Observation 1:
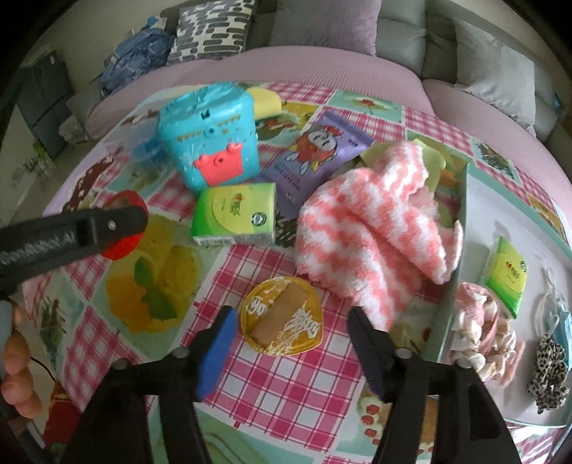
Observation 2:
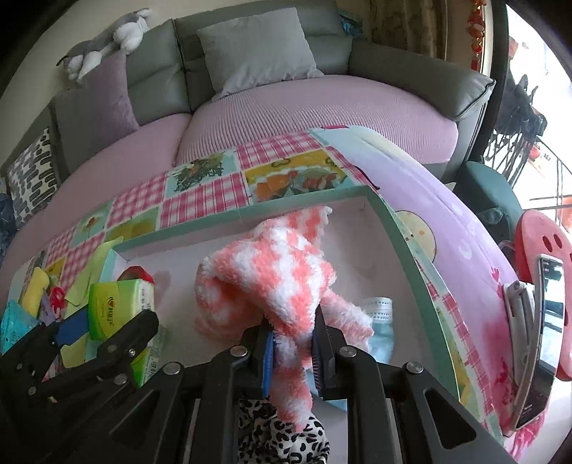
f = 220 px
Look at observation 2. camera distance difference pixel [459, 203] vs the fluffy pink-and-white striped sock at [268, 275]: 0.112 meters
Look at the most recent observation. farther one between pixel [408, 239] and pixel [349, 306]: pixel [408, 239]
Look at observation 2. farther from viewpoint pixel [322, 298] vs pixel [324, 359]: pixel [322, 298]
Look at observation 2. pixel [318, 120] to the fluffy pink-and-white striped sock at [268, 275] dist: 0.407 meters
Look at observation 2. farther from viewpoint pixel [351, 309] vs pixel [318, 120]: pixel [318, 120]
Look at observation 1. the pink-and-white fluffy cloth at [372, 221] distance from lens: 0.132 meters
